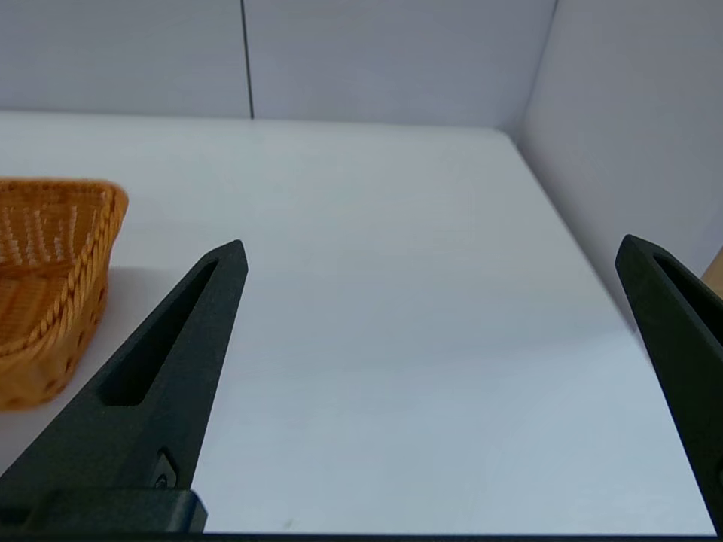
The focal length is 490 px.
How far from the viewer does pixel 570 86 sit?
0.597m

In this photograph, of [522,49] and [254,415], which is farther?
[522,49]

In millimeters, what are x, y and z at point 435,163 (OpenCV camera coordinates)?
(102, -147, 664)

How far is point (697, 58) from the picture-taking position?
39.7cm

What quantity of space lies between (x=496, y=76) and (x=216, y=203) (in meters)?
0.433

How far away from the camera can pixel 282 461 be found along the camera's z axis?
0.324m

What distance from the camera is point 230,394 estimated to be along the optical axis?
36.1cm

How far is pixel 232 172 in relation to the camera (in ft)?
2.009

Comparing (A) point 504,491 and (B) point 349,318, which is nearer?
(A) point 504,491

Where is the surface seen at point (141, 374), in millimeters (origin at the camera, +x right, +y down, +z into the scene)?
(-40, 19, 90)

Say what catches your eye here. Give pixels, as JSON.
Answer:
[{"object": "basket", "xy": [75, 248]}]

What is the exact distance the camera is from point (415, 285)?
46.7 cm

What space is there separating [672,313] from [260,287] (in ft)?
1.276

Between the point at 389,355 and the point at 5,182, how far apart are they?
1.083 feet

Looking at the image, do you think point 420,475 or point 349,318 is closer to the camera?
point 420,475

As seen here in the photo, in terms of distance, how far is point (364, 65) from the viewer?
0.669 meters

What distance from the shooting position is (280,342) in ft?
1.321

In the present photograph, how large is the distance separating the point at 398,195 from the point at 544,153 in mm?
236
